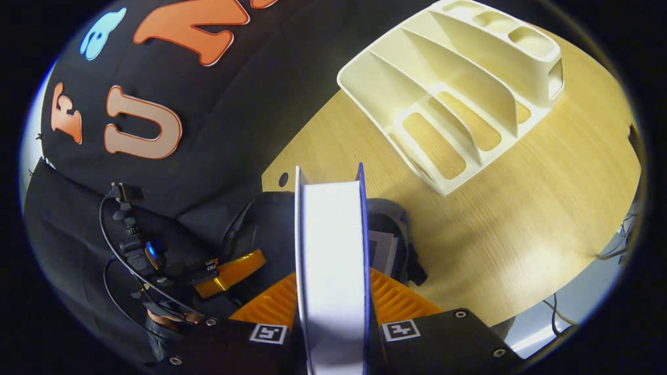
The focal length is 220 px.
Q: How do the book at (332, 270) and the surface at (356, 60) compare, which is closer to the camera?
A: the book at (332, 270)
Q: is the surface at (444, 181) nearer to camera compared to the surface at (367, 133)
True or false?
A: true
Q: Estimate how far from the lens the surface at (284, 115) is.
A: 23.6 inches
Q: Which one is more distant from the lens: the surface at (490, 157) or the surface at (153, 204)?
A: the surface at (153, 204)
